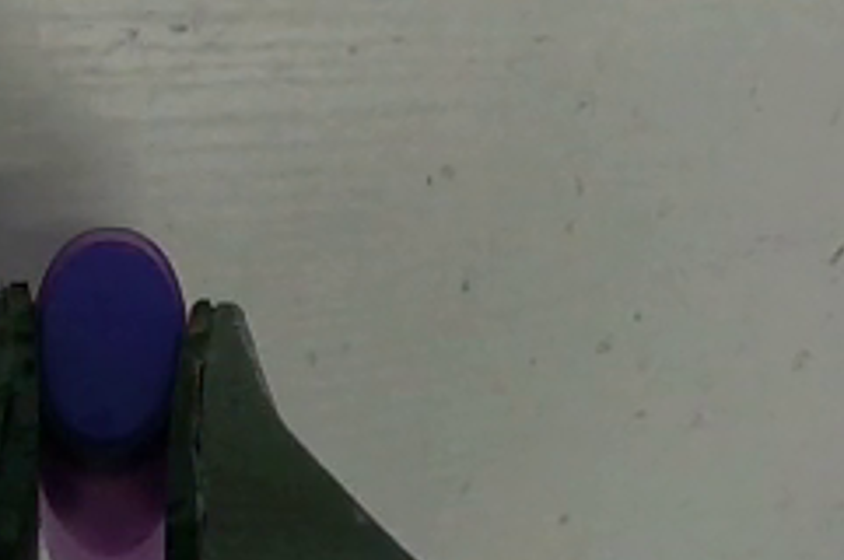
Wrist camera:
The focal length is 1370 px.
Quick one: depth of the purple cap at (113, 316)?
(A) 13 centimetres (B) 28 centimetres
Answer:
A
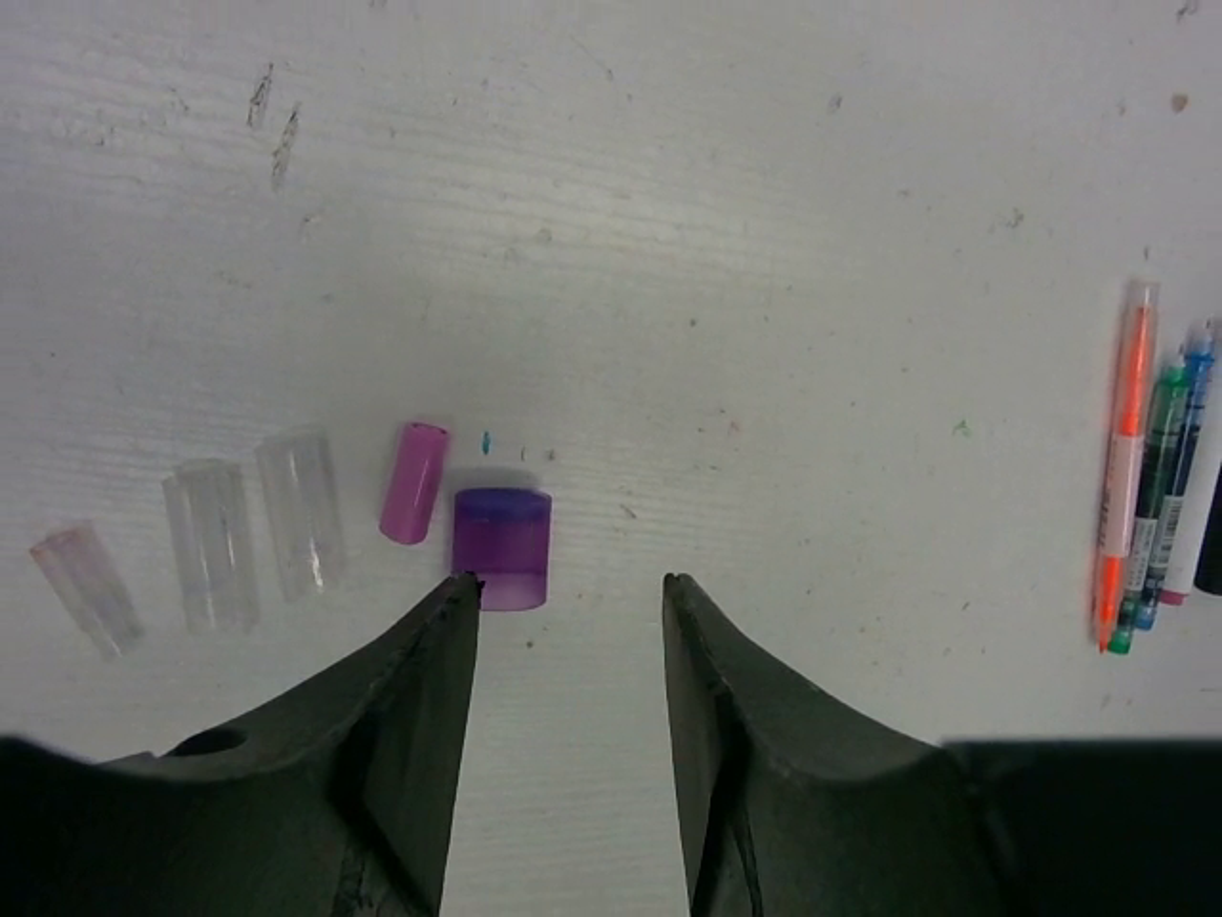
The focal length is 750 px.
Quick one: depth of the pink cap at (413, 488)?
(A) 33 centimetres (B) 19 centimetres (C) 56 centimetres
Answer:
B
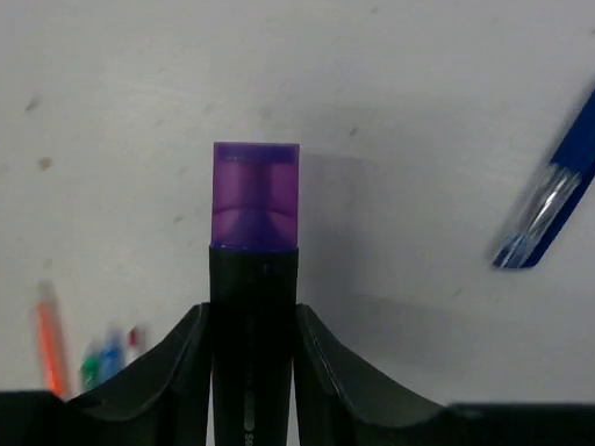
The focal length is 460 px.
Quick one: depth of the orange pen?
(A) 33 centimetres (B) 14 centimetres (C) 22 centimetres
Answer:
C
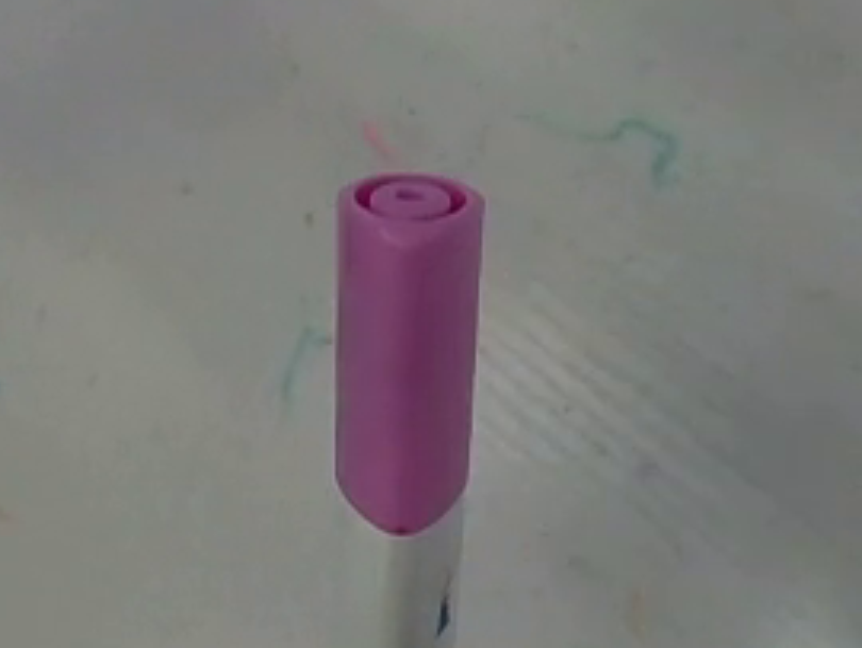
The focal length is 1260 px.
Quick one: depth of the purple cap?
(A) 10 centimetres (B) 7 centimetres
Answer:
A
